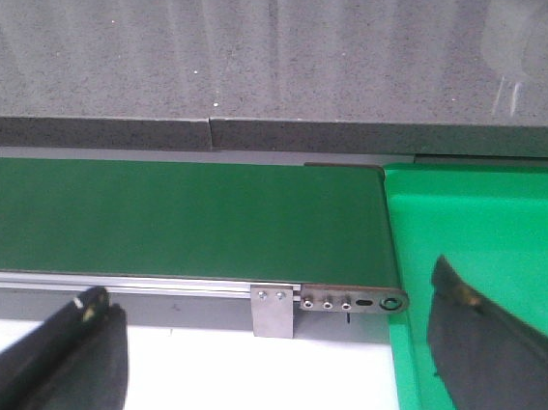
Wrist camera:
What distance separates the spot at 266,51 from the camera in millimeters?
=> 625 mm
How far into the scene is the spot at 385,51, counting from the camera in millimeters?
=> 617 mm
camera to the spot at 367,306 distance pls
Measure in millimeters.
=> 370 mm
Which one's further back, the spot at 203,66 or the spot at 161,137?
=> the spot at 203,66
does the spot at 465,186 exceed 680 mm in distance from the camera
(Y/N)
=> N
